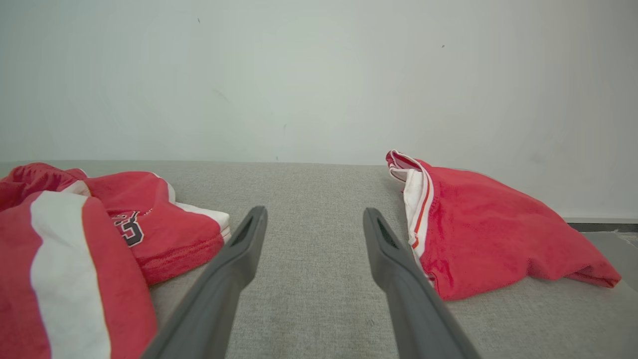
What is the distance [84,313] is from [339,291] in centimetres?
16.8

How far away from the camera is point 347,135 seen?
65.0cm

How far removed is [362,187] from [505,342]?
20.0 centimetres

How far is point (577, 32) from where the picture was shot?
1.625 ft

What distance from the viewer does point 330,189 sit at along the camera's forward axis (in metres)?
0.318

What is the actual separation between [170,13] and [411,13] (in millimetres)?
522

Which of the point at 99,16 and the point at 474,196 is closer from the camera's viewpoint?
the point at 474,196

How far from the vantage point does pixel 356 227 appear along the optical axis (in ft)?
0.835

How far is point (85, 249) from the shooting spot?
0.531 feet

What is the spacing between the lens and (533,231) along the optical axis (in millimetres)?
229

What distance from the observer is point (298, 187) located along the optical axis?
0.322 m

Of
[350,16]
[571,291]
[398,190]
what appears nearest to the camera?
[571,291]

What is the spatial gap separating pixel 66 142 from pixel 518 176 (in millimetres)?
1324

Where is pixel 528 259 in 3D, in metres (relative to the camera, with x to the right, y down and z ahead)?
(0.179, 0.069, 0.203)

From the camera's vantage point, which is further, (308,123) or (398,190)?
(308,123)

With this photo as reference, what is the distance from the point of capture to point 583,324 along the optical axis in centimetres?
17.6

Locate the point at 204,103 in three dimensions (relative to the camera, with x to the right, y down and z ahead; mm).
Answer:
(-289, -191, 623)

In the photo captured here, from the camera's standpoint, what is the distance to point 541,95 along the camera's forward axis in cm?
56.9

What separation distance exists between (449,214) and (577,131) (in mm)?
671

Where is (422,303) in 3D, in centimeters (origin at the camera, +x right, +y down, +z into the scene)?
(2.8, 3.3, 6.5)

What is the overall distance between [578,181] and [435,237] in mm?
789

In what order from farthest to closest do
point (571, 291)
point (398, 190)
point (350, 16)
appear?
point (350, 16)
point (398, 190)
point (571, 291)
